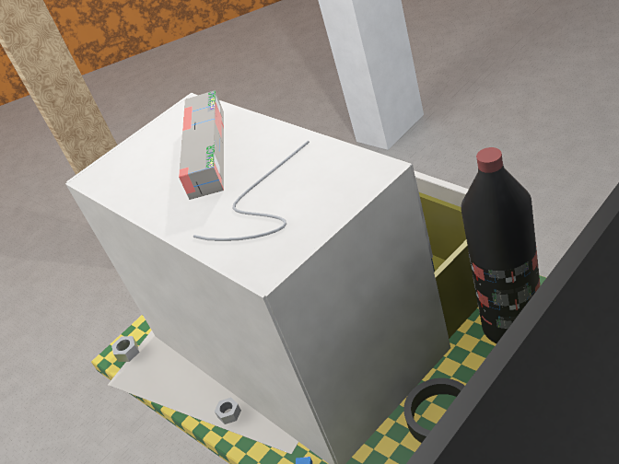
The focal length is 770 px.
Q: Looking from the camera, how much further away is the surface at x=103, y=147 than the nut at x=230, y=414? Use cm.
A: 154.4
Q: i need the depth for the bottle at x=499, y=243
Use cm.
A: 97.3
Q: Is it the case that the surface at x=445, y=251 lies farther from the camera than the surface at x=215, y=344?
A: yes
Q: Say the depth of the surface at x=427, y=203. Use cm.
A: 118.8
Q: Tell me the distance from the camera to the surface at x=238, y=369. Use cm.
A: 106.3
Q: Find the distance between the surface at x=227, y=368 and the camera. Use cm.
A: 109.9
